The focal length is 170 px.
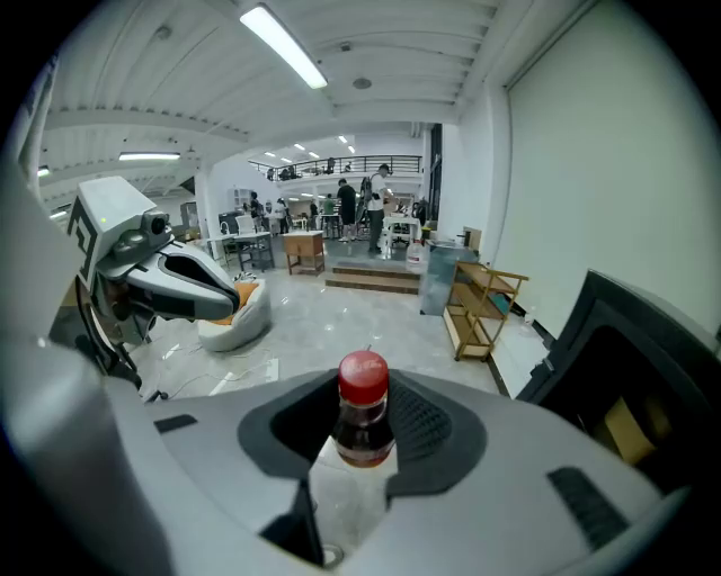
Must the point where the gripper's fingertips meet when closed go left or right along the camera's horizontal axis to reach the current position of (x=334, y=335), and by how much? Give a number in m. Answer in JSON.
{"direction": "left", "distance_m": 0.292}

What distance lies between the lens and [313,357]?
1.375 meters

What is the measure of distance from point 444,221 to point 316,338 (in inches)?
131.94

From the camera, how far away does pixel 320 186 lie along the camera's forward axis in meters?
5.482

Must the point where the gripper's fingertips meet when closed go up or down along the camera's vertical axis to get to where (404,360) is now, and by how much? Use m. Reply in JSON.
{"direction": "down", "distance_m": 0.560}

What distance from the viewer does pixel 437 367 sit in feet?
4.193

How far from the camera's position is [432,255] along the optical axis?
173.6cm

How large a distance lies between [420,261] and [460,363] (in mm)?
1897

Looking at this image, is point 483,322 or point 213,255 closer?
point 483,322

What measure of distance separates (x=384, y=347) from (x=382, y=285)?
4.261 ft

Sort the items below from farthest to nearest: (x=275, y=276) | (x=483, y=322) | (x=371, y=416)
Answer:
(x=275, y=276), (x=483, y=322), (x=371, y=416)

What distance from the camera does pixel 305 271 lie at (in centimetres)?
337.9

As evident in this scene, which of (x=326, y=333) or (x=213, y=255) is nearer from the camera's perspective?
(x=326, y=333)

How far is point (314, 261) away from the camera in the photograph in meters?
3.261

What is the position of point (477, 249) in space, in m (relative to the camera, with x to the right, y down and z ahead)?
(1.254, -0.436, 1.662)

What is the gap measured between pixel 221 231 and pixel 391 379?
593.6 cm

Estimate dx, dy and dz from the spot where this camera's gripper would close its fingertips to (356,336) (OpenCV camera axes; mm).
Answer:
(-66, 431, 1546)

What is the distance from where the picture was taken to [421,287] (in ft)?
7.213

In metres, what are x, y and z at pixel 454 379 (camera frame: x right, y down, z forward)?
(0.708, 0.715, 1.146)

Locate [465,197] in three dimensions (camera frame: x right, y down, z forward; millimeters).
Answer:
(1462, -1309, 2060)

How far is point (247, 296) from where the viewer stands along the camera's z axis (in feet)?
4.845

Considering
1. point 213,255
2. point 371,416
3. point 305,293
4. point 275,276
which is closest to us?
point 371,416

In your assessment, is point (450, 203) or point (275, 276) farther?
point (275, 276)

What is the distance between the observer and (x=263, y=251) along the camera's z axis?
3.577m

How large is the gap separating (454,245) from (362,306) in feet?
4.430

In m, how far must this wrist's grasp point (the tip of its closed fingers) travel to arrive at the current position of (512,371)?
1.398

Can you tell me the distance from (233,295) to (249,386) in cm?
135.9
